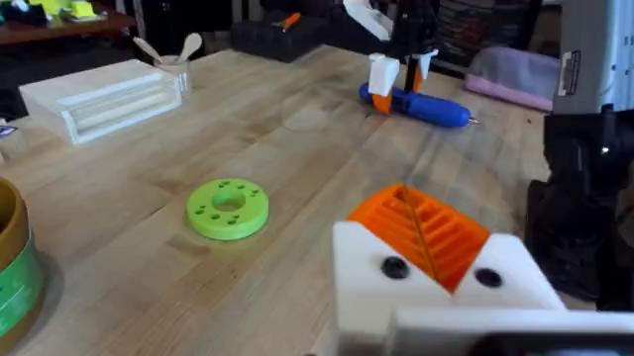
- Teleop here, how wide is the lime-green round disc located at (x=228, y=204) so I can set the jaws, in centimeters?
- 8.7 centimeters wide.
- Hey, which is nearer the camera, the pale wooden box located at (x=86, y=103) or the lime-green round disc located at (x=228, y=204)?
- The nearer one is the lime-green round disc.
